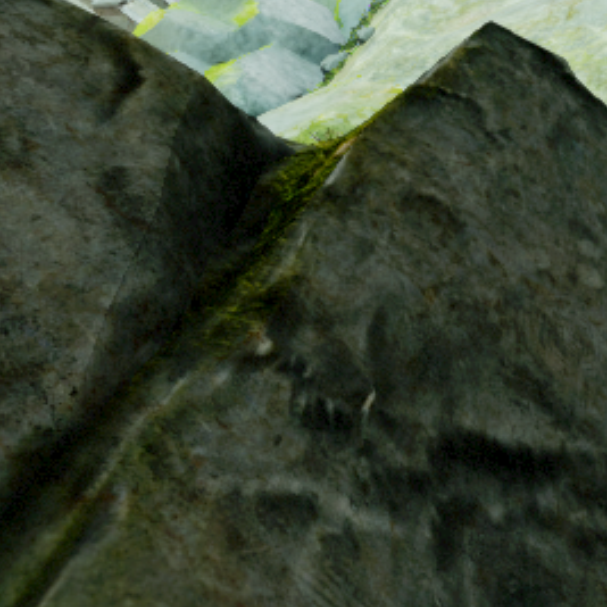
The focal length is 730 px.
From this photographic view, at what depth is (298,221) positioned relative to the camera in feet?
4.44

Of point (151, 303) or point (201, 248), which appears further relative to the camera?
point (201, 248)

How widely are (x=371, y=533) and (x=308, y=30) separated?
1183 inches

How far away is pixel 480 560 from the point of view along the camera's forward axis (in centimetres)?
111

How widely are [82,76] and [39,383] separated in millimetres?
664

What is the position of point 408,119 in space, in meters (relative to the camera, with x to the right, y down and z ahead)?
(0.23, -0.41, 1.67)

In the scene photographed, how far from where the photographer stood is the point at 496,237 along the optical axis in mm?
1561

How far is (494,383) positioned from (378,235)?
350 millimetres

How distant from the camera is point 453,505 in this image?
115 cm

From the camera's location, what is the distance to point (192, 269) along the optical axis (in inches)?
48.5

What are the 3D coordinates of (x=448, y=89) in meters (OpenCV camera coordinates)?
(0.35, -0.51, 1.79)

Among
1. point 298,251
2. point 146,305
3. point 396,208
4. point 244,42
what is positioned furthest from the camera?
point 244,42

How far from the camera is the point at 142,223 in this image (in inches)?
44.8

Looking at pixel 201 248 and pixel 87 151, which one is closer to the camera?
pixel 87 151

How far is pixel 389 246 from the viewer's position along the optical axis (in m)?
1.39

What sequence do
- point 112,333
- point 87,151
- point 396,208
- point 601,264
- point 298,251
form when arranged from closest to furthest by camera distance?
point 112,333 → point 87,151 → point 298,251 → point 396,208 → point 601,264

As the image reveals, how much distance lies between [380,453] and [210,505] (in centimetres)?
34

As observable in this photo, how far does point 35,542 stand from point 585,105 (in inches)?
73.9

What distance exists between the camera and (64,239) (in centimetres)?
105

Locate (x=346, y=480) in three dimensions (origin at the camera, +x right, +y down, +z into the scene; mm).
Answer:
(60, 253, 1028)

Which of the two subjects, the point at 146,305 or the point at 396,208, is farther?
the point at 396,208

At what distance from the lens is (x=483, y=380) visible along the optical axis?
1.33m

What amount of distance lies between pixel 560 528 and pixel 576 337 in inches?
16.8
